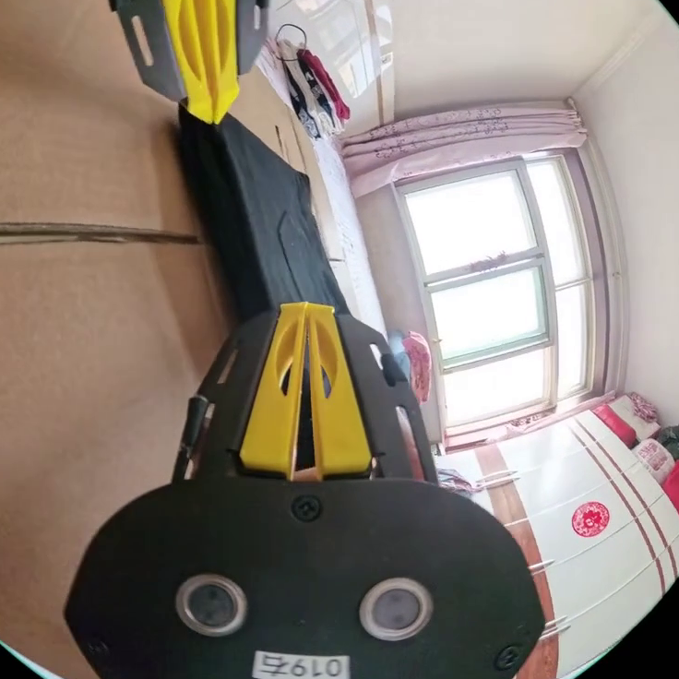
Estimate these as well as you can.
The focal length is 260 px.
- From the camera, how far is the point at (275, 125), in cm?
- I'd say 41.6 cm.
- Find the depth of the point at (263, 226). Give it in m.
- Somewhere near 0.215 m.
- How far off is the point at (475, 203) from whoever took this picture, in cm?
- The point at (475, 203) sits about 215.0 cm away.
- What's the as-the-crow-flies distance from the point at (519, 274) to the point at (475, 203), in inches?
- About 32.6 in, straight-line.
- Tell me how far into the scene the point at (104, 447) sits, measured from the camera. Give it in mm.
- It's about 88 mm away.
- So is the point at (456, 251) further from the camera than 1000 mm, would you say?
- Yes.
